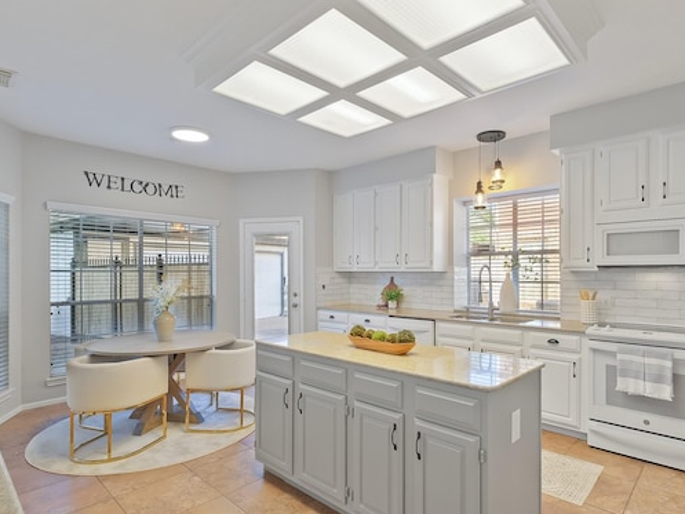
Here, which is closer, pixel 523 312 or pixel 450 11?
pixel 450 11

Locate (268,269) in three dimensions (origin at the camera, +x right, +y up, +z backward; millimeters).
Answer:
(-1043, -180, -6188)

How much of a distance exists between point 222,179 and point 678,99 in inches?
207

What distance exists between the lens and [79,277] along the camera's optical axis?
5013 mm

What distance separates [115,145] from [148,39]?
8.77ft

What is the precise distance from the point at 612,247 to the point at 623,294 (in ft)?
1.65

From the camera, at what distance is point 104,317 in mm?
5182

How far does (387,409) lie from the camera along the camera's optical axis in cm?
221

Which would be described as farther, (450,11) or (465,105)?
(465,105)

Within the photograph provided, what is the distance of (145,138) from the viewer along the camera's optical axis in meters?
4.72

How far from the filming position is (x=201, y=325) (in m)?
5.98

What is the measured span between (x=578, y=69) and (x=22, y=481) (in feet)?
15.8

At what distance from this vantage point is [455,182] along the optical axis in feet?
16.7

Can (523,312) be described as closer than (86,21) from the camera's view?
No

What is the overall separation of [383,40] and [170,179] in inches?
171

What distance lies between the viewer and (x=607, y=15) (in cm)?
235

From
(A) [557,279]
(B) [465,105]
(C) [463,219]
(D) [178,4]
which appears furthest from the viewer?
(C) [463,219]

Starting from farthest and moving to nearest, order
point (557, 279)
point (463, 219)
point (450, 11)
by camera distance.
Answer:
1. point (463, 219)
2. point (557, 279)
3. point (450, 11)

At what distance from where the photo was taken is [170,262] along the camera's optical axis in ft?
18.7

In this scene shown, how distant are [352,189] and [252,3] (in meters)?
3.65

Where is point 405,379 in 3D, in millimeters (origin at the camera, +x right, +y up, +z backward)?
(324, -619, -2140)

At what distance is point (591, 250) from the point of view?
142 inches

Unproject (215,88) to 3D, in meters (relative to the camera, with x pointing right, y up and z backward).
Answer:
(-0.80, 1.07, -2.79)
